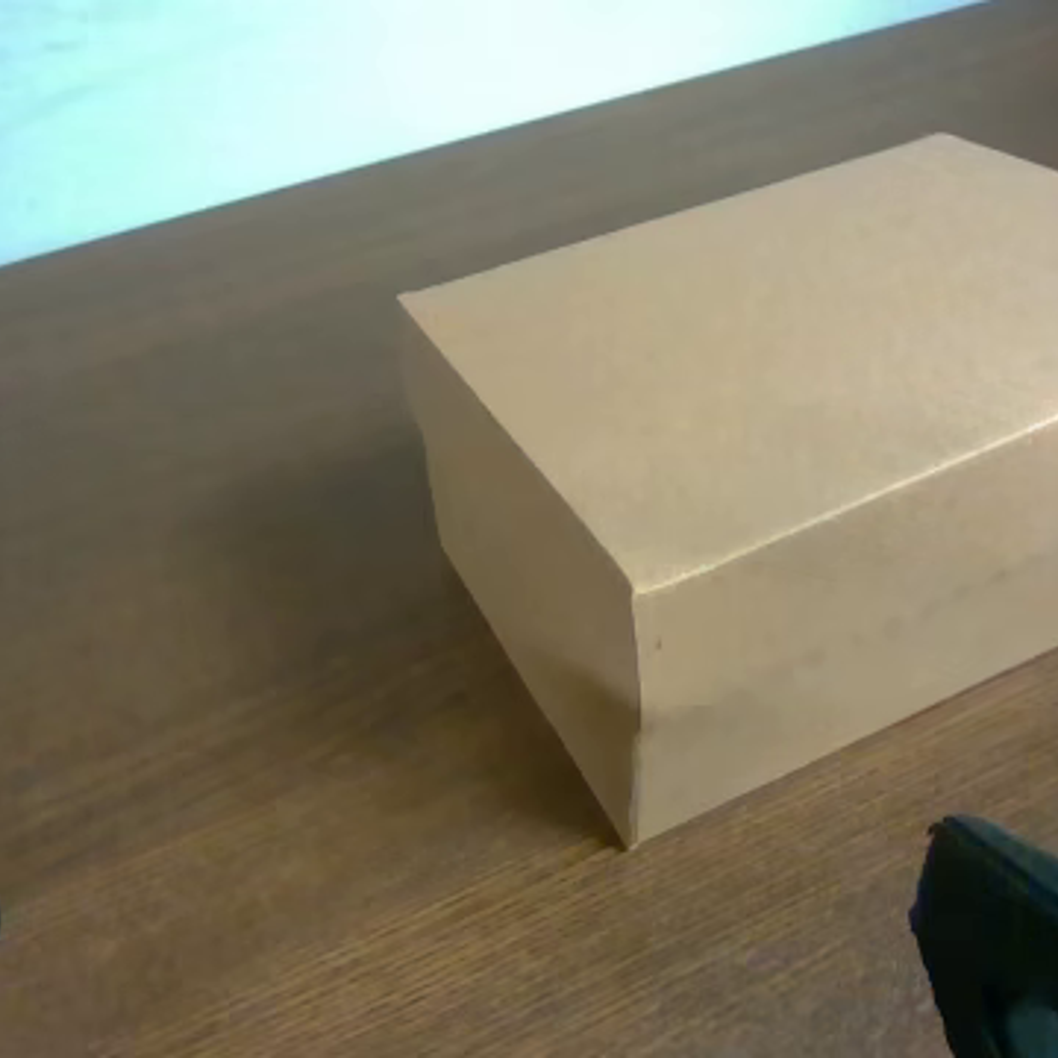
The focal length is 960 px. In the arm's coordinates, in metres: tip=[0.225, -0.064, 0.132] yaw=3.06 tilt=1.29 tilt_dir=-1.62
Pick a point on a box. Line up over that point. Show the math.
Box: pixel (847, 421)
Where the gripper would land: below the picture
Gap right in the picture ≈ 0.081 m
Gap up in the picture ≈ 0.126 m
Picture right, in the arm's axes = (cos(yaw), sin(yaw)) = (cos(3.06), sin(3.06)) = (-0.997, 0.082)
Picture up, in the arm's axes = (-sin(yaw), cos(yaw)) = (-0.082, -0.997)
Move = gap right · picture right + gap up · picture up = 0.081 · (-0.997, 0.082) + 0.126 · (-0.082, -0.997) = (-0.091, -0.119) m
New position = tip + move = (0.225, -0.064) + (-0.091, -0.119) = (0.134, -0.183) m
Distance to move = √((-0.091)² + (-0.119)²) = 0.150 m
Lined up to begin with (within 0.02 m)? 0.150 ≥ 0.02, so no
